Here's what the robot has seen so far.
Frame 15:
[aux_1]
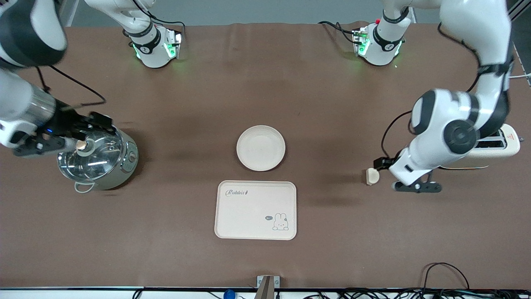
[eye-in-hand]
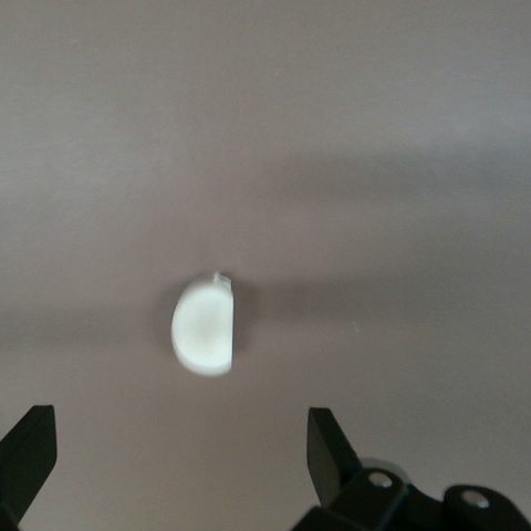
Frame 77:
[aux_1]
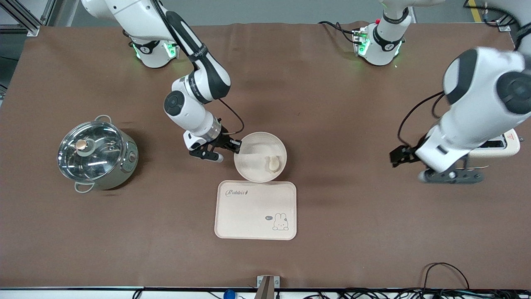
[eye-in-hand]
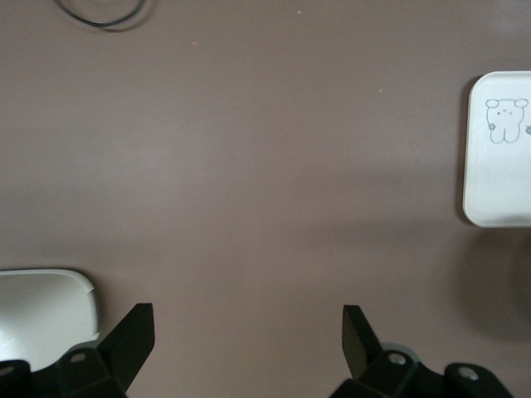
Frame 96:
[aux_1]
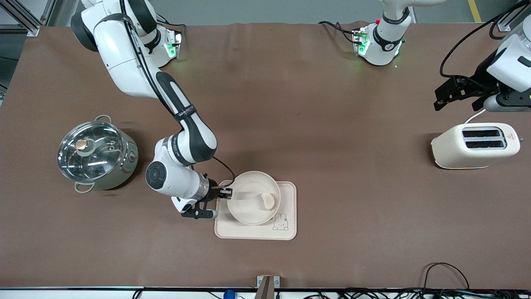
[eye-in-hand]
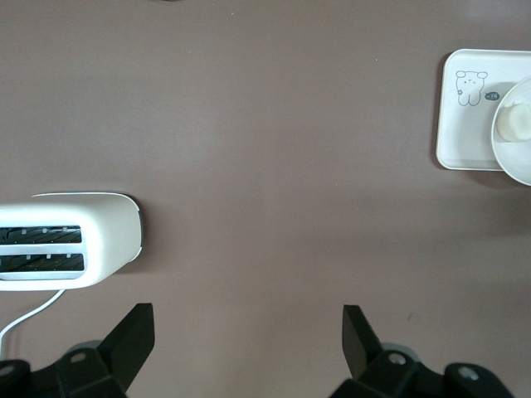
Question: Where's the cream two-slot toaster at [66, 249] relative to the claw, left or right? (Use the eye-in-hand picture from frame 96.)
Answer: left

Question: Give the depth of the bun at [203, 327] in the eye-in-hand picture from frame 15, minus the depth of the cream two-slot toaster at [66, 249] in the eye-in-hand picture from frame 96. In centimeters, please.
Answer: -19.0

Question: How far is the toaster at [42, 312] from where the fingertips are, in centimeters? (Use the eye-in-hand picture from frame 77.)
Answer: 39.2

